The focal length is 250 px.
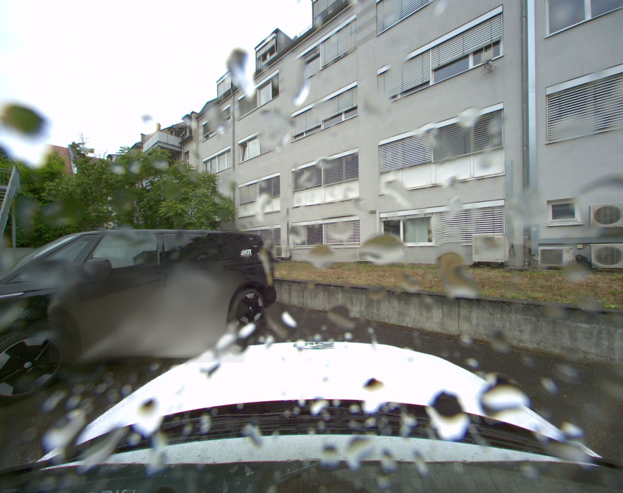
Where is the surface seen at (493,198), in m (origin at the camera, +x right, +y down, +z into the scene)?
(5.96, -1.53, 8.21)

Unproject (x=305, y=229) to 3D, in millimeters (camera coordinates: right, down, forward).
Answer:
(-344, -903, 13629)

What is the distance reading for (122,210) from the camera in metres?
14.6

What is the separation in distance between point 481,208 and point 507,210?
721 mm

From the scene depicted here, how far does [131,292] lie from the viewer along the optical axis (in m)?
3.44

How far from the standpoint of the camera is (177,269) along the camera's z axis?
3940mm

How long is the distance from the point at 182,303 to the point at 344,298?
3.18 meters

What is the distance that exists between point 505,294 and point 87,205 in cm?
1736

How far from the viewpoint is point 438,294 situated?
4.26m

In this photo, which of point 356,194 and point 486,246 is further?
point 356,194

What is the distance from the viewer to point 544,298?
12.2 ft

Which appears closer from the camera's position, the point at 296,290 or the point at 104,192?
the point at 296,290

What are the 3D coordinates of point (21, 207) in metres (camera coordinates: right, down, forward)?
(-16.30, -2.18, 14.01)

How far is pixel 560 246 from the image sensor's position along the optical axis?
7147 mm

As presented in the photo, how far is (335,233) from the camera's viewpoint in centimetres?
1237

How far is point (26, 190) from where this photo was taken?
46.4 ft

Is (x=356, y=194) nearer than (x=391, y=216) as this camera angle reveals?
No

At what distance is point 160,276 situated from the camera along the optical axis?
3684mm

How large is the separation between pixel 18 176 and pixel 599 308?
20.8 m

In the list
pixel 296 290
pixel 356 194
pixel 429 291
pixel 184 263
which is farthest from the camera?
pixel 356 194

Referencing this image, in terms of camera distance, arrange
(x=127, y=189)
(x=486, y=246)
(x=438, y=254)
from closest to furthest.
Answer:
1. (x=486, y=246)
2. (x=438, y=254)
3. (x=127, y=189)

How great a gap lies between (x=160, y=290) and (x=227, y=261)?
4.04 feet

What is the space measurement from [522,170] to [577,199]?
156 cm
